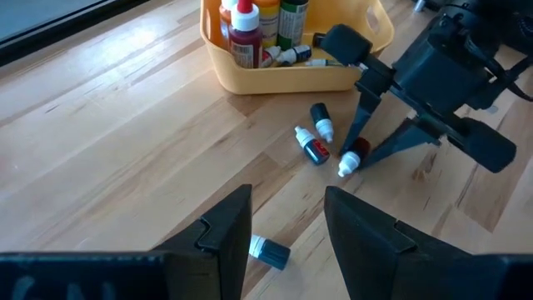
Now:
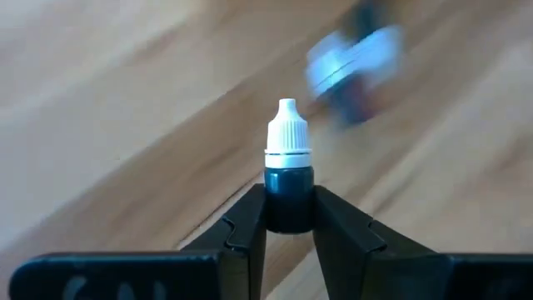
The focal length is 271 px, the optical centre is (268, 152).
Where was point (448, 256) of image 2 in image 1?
on the gripper
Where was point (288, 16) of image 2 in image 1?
[268, 130]
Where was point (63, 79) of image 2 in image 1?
[174, 173]
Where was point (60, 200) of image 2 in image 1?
[177, 222]
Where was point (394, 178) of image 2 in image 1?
hidden
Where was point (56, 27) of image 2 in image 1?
[170, 153]
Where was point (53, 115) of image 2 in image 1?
[171, 188]
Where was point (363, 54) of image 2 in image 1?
[304, 140]
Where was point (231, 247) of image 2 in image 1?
on the gripper
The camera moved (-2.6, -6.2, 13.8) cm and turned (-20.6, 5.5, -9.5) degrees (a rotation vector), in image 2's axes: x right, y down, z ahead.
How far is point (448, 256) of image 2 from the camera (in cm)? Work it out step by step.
Same point in image 1: it moves with the camera, so can't triangulate
Depth ≈ 3.8 cm
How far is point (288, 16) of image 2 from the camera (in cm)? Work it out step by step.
Same point in image 1: (268, 130)
Lens distortion: small
Corrected for the turn = (268, 130) rotated by (20.6, -5.5, 9.5) degrees = (253, 22)
Disparity in x = 253 - 288 = -35 px
Pixels from centre = 253 - 268 = -15 px
Depth = (focal length × move right - pixels from centre × move ahead) / disparity = (271 × (-2.6) - (-15) × 13.8) / (-35) = (-704.6 - (-207)) / (-35) = -497.6 / (-35) = 14.2 cm
